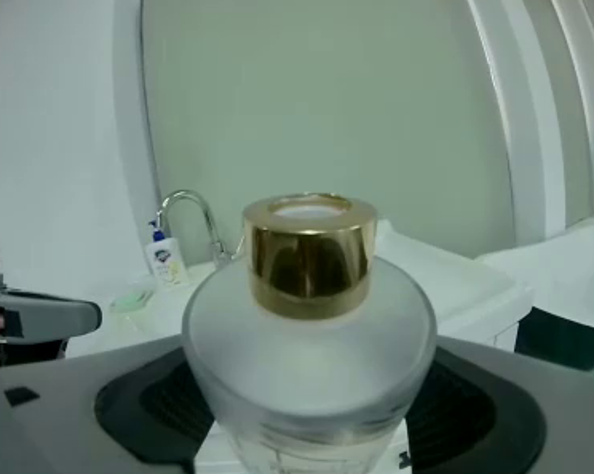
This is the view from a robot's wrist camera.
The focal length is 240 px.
A string stretched from the spot at (171, 19) to the spot at (238, 222) would measure 85cm.
Seen from the camera, of the spot at (435, 64) and the spot at (171, 19) the further one is the spot at (435, 64).
The range from the camera to the spot at (238, 222) is 84cm.
Measured in 3D, the distance from the spot at (300, 112) to the spot at (93, 130) is 70cm.
The range from the camera to the spot at (246, 96) is 76cm.
